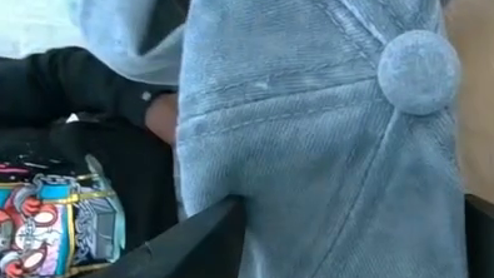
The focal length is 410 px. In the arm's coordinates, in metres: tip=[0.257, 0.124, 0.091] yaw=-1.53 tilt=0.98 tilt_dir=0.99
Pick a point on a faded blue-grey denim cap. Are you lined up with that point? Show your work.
Faded blue-grey denim cap: pixel (330, 164)
Spot straight below the gripper: (345, 210)
Error right in the picture ≈ 0.006 m, after correcting for the viewing angle (in raw pixels, the point is left of the landing spot)
Error up in the picture ≈ 0.012 m
Picture right, in the arm's axes = (cos(yaw), sin(yaw)) = (cos(-1.53), sin(-1.53)) = (0.041, -0.999)
Picture up, in the arm's axes = (-sin(yaw), cos(yaw)) = (0.999, 0.041)
Move = error right × picture right + error up × picture up = 0.006 × (0.041, -0.999) + 0.012 × (0.999, 0.041) = (0.012, -0.006) m
Goal = tip + move = (0.257, 0.124) + (0.012, -0.006) = (0.269, 0.118) m
Distance to move = √(0.012² + (-0.006)²) = 0.013 m
Lined up (within 0.02 m)? 0.013 < 0.02, so yes
